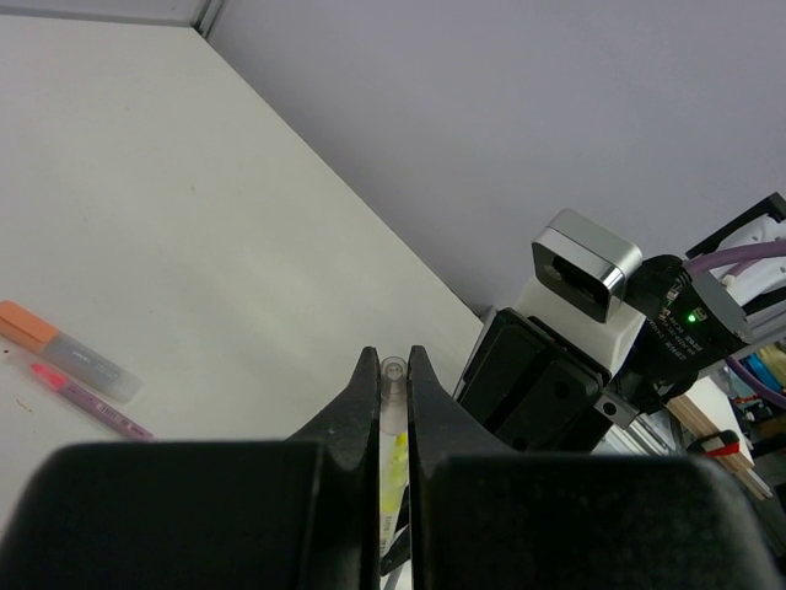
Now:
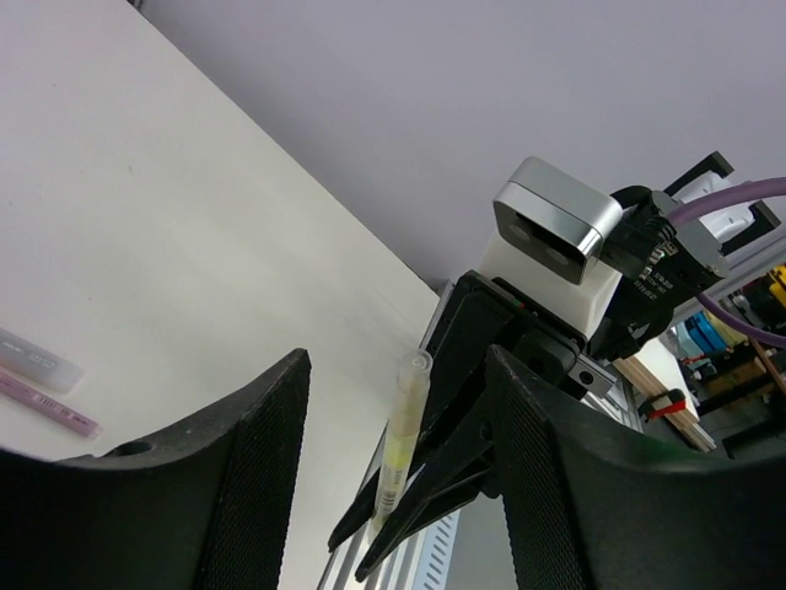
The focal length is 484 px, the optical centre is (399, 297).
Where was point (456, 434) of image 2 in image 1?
moved
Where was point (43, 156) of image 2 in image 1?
[116, 175]
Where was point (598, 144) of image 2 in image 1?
[653, 174]
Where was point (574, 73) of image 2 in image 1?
[630, 102]
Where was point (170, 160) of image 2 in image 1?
[229, 180]
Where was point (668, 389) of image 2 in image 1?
[720, 429]
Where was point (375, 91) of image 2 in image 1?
[427, 118]
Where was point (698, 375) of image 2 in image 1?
[750, 416]
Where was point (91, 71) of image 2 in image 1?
[161, 96]
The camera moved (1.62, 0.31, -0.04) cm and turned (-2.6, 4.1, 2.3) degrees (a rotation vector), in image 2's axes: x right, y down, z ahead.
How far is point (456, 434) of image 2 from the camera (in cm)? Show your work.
Same point in image 1: it moved, so can't triangulate
Estimated depth ≈ 20.3 cm
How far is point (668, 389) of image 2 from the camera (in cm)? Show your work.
Same point in image 1: (720, 429)
Lens distortion: small
Corrected for the turn = (720, 429) rotated by (2.6, -4.1, -2.3) degrees = (674, 389)
Shift in x = 674 - 668 = 6 px, too small to triangulate
Estimated depth ≈ 114.4 cm
